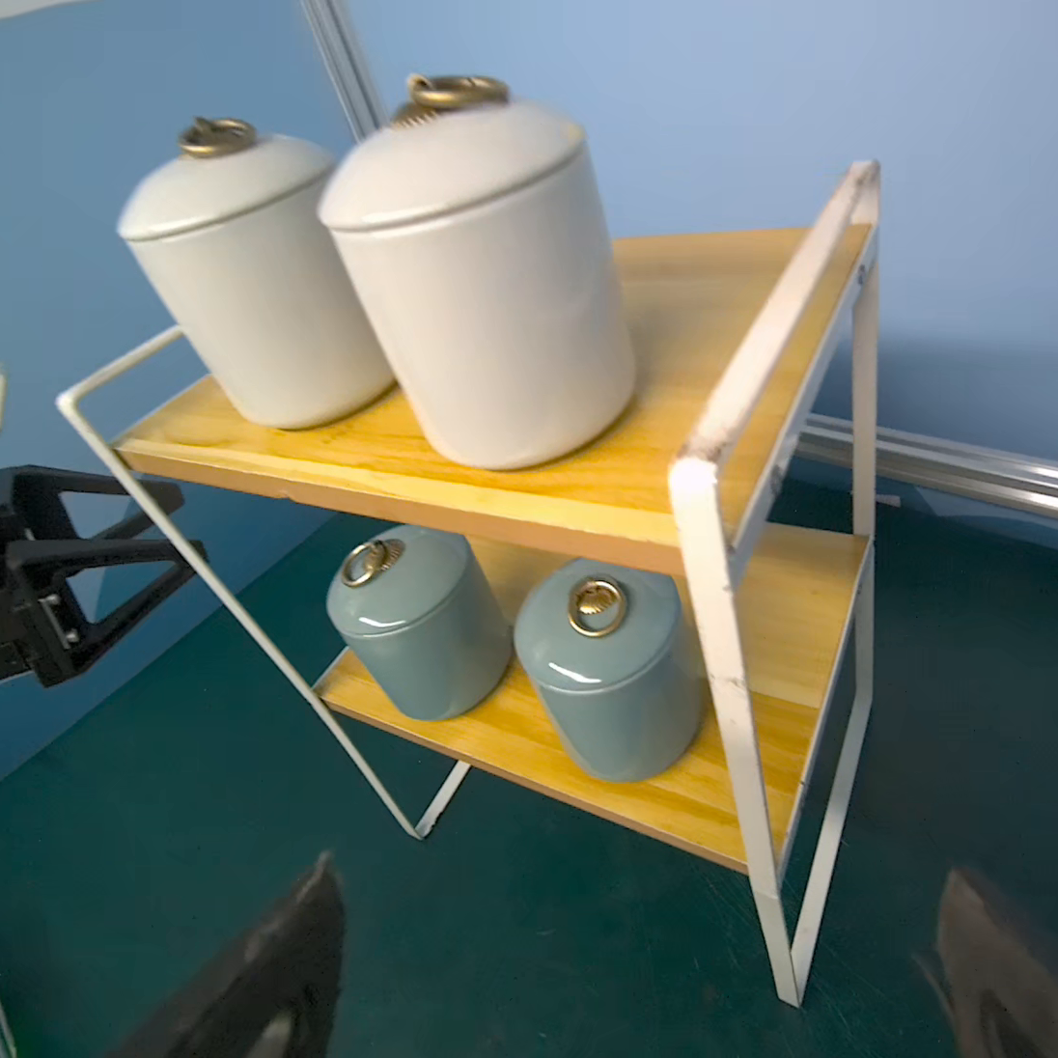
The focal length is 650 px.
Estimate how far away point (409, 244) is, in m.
0.156
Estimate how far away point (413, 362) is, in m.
0.182
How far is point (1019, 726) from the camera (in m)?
0.470
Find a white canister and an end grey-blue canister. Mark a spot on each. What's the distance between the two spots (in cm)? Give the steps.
White canister: at (227, 238), depth: about 20.9 cm
End grey-blue canister: at (413, 609), depth: about 31.9 cm
Offset in the image plane: about 12.4 cm
Depth offset = 31.9 - 20.9 = 11.0 cm
Distance = sqrt(offset in the image plane^2 + depth offset^2) = sqrt(12.4^2 + 11.0^2) = 16.6 cm
